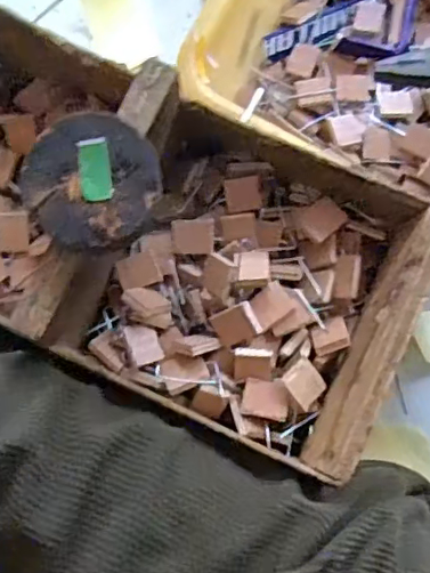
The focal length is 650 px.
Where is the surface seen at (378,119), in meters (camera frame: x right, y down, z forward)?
(0.119, -0.122, 0.491)

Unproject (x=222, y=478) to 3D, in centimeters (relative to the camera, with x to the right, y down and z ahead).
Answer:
(0.4, 9.4, 31.7)

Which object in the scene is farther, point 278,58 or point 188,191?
point 278,58

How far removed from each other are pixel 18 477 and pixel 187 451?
82 mm

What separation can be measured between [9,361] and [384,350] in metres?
0.19

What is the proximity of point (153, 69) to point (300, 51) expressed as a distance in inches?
8.50

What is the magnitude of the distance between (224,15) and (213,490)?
11.63 inches

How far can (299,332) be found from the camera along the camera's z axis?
373 millimetres

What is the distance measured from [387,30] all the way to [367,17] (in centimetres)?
1.8

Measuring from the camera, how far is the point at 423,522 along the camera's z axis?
0.38 m

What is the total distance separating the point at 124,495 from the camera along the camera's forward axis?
30.2cm

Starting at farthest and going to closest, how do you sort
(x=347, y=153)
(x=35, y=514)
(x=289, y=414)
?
(x=347, y=153)
(x=289, y=414)
(x=35, y=514)

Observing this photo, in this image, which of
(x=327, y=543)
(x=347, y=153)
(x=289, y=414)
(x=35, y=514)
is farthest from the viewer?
(x=347, y=153)

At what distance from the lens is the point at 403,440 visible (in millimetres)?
504

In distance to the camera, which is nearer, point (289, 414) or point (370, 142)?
point (289, 414)

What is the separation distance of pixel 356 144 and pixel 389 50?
73 mm

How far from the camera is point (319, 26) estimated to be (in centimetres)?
50.2

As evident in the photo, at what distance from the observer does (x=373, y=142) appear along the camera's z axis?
491 millimetres

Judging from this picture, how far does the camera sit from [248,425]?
361 millimetres

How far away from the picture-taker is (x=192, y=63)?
16.32 inches

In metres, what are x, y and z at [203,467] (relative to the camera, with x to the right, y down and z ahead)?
(-0.006, 0.089, 0.318)

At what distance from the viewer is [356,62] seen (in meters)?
0.50

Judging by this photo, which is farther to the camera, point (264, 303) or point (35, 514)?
point (264, 303)
